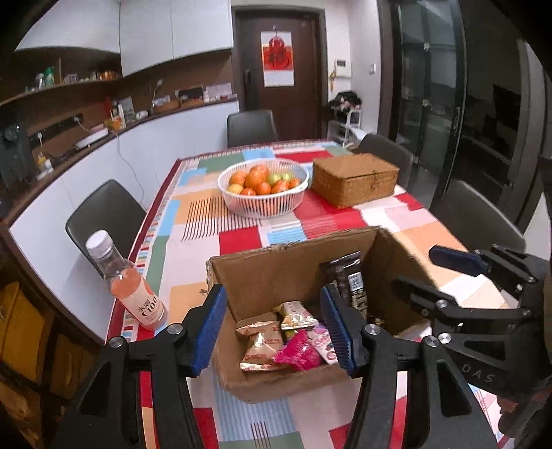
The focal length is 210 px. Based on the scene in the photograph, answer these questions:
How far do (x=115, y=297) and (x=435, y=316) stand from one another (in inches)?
14.38

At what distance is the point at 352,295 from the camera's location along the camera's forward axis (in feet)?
0.864

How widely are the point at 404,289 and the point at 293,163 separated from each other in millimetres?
572

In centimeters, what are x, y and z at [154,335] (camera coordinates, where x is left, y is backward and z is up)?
(20.8, -29.7, -17.5)

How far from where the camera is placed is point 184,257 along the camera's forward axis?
0.444 metres

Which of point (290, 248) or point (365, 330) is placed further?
point (290, 248)

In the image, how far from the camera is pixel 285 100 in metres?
2.002

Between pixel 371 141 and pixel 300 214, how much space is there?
0.631 meters

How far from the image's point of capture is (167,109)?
4.904ft

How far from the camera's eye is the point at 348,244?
264 mm

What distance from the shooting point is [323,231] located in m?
0.484

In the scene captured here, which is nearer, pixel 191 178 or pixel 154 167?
pixel 191 178

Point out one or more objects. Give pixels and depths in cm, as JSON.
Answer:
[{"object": "pink packet", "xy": [298, 354], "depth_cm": 22.4}, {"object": "closed wicker box", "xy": [355, 178], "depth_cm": 51.1}, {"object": "dark brown packet", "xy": [348, 280], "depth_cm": 26.4}, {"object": "open cardboard box", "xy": [269, 266], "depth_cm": 25.4}, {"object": "white fruit basket", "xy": [264, 187], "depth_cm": 51.3}]

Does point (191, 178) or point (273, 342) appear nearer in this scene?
point (273, 342)

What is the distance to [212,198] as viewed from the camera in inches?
25.17

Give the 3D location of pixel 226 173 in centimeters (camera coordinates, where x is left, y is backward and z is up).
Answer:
(14.2, -61.4, 18.7)

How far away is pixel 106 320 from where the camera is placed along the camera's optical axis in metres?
0.761

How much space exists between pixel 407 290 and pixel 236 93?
216.2 centimetres
